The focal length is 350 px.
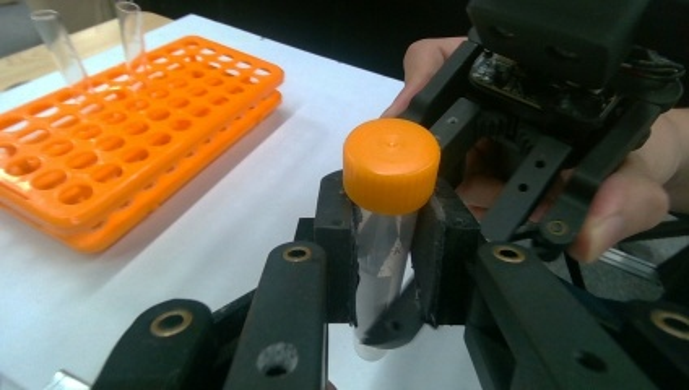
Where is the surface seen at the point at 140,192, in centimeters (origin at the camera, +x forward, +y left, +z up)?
(24.4, 14.1, 0.2)

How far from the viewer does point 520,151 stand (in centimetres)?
13.0

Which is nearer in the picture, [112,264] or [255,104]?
[112,264]

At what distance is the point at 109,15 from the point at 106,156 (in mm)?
1739

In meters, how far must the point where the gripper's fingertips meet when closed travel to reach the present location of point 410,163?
0.035

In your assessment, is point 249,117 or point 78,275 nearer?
point 78,275

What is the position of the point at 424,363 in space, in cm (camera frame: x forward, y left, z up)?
(22.4, -5.1, -10.7)

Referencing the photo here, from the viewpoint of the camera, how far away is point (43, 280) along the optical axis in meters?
0.226

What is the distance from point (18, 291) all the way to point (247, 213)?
0.491 ft

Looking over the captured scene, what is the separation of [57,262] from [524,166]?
285mm

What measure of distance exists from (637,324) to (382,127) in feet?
0.202

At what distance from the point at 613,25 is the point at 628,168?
0.067 meters

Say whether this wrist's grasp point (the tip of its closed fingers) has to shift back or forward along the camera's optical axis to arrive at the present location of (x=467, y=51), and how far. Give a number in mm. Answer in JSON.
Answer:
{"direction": "forward", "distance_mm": 29}

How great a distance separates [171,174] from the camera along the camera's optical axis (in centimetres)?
27.3

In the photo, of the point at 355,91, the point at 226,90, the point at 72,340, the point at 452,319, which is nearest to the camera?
the point at 452,319

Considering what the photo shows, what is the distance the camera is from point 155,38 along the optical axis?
47.1 centimetres

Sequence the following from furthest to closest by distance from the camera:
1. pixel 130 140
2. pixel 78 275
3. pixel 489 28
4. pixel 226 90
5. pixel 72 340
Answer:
pixel 226 90 → pixel 130 140 → pixel 78 275 → pixel 72 340 → pixel 489 28

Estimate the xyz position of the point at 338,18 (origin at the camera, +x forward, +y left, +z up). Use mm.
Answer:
(1043, 17, 524)

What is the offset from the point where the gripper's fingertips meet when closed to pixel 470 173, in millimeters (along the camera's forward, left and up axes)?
(64, -53, 13)

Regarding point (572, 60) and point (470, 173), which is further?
point (470, 173)

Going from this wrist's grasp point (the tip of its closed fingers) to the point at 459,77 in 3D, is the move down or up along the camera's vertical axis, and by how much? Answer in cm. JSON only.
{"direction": "up", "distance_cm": 4.9}

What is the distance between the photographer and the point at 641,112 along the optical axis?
0.109 meters

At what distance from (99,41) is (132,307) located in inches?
17.10

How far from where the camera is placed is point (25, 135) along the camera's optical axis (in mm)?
246

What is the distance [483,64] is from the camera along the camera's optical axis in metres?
0.132

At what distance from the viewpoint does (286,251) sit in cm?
7.4

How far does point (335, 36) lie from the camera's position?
1080 millimetres
